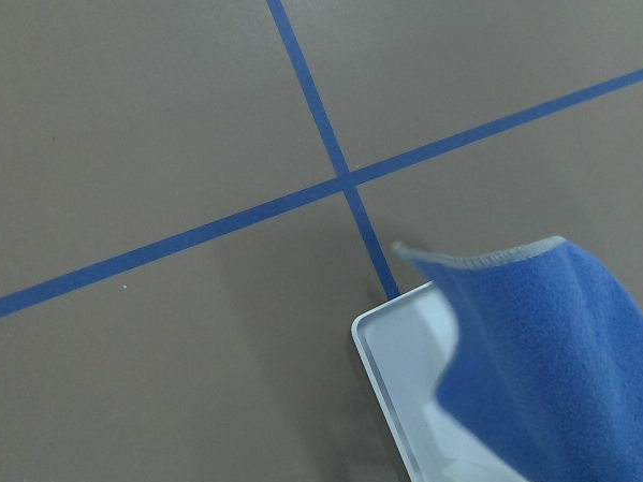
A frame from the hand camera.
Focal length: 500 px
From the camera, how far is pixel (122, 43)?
30.9 cm
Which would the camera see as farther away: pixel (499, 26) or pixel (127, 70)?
pixel (499, 26)
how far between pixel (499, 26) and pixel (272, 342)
31.3 cm
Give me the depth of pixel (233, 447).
29.7 cm
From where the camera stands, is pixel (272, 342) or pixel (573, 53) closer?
pixel (272, 342)
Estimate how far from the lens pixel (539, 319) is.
26.0 cm
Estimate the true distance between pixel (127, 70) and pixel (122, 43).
1.8 cm
